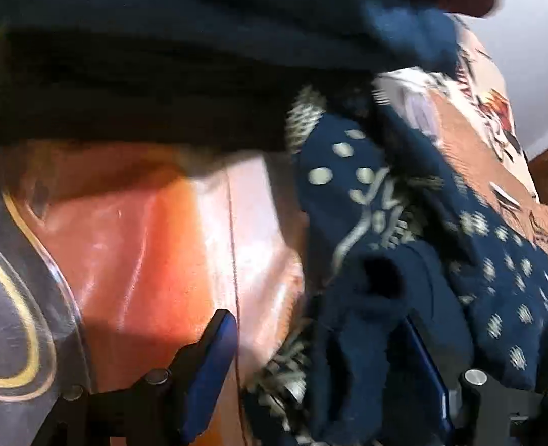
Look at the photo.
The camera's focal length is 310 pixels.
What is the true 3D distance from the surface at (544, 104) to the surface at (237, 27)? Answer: 2.134 metres
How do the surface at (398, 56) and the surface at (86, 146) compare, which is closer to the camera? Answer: The surface at (398, 56)
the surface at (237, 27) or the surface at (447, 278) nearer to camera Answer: The surface at (237, 27)
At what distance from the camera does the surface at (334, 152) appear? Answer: 0.124 metres
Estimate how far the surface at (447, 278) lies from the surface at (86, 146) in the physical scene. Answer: 0.191 metres
